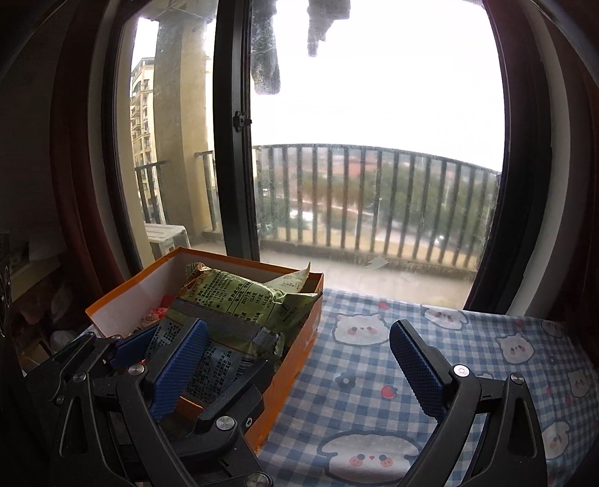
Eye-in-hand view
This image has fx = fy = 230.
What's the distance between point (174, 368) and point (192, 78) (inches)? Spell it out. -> Ninety-five inches
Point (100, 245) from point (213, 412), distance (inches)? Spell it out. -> Fifty inches
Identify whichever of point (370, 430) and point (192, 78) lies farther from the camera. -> Point (192, 78)
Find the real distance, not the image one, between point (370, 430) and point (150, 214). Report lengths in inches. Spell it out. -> One hundred five inches
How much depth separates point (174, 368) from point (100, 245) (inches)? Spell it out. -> Thirty-one inches
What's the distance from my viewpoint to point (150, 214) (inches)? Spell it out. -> Eighty-four inches
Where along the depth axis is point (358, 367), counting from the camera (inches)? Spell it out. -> Twelve inches
